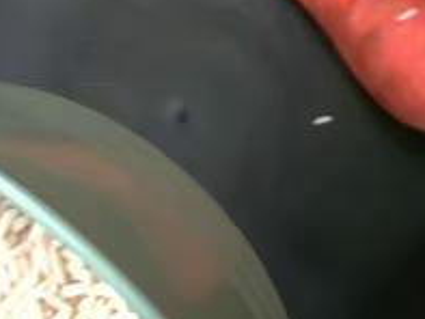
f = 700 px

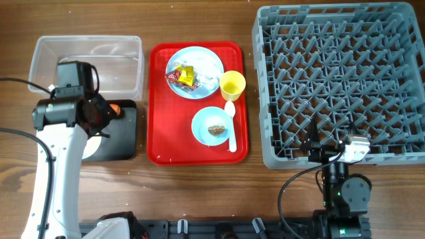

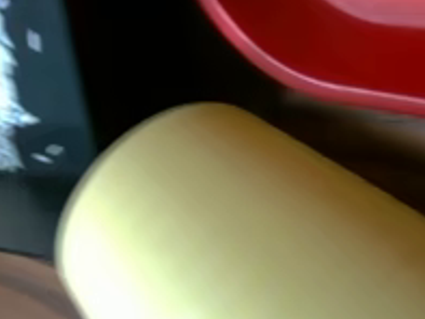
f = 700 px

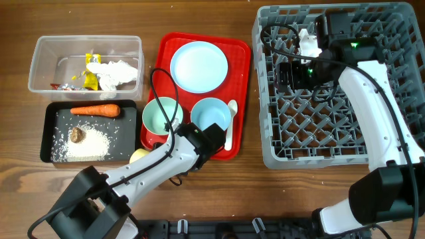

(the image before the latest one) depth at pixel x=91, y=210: 14.1 cm
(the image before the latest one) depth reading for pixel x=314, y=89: 13.9 cm
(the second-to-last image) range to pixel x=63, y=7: 14.8 cm
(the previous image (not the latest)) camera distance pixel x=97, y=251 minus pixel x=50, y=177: -9.7 cm
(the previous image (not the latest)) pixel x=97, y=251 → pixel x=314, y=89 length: 5.3 cm
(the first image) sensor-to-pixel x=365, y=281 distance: 25.0 cm
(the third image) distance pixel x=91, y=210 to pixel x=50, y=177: 9.8 cm
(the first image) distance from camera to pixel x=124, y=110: 26.0 cm
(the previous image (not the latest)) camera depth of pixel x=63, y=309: 26.0 cm
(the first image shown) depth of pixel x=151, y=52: 25.8 cm
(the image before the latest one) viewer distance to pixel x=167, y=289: 12.3 cm
